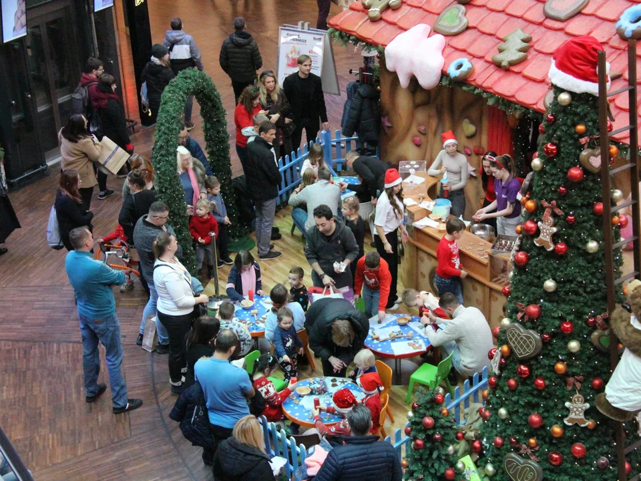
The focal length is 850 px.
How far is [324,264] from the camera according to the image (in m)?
8.79

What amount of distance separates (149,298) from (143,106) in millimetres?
5696

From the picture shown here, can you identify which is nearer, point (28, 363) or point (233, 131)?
point (28, 363)

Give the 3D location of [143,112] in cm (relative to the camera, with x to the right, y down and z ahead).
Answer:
(-304, -220, 1468)

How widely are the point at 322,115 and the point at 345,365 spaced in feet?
17.6

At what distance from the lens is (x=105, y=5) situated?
13772 mm

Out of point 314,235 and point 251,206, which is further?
point 251,206

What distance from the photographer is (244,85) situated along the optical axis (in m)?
13.7

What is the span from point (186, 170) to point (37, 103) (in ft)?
14.8

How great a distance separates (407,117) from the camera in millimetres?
11339

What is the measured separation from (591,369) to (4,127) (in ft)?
31.3

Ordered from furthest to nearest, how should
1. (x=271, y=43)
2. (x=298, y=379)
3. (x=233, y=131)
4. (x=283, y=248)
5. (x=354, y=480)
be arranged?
1. (x=271, y=43)
2. (x=233, y=131)
3. (x=283, y=248)
4. (x=298, y=379)
5. (x=354, y=480)

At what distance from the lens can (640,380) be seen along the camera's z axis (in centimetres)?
494

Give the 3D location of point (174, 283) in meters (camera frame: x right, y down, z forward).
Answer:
(-1.32, 0.39, 7.73)

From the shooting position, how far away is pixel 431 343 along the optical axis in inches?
318

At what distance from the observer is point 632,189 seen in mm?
5149

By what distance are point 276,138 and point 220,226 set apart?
2.06 m

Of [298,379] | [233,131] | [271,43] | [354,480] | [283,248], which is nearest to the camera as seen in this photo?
[354,480]

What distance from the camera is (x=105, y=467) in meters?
7.46

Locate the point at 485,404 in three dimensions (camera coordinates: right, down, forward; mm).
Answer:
(1170, 1165, 6046)

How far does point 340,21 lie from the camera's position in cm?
1153

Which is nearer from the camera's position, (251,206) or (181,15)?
(251,206)

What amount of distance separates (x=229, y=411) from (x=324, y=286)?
2293 millimetres
